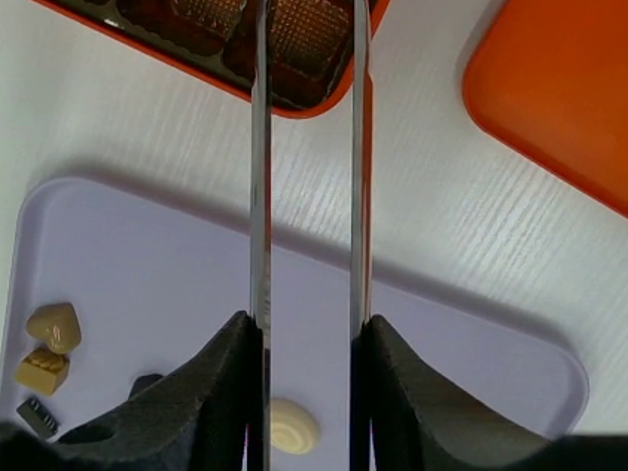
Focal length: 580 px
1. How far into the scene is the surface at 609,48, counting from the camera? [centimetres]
The depth is 24.8 cm.
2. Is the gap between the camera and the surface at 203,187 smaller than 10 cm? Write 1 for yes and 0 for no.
0
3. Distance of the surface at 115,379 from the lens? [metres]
It's about 0.336 m away.
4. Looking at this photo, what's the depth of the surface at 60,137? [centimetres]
Around 29.1 cm.
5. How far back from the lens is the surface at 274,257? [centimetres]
About 29.8 cm from the camera.
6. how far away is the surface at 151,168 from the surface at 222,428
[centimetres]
approx 21.0 cm
